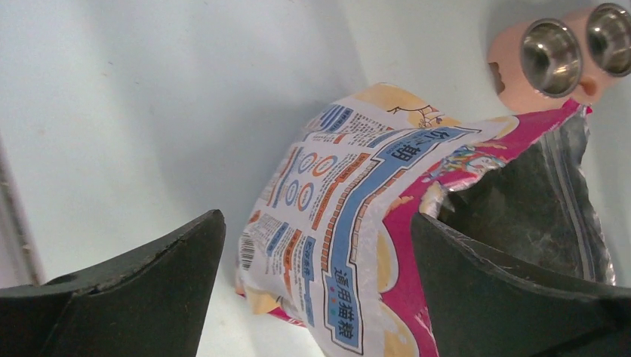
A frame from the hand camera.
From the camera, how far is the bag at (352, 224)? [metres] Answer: ~0.200 m
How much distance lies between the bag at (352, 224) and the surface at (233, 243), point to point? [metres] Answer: ~0.282 m
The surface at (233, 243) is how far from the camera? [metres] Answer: ~0.441 m
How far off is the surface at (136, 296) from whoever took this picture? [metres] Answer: ~0.079 m
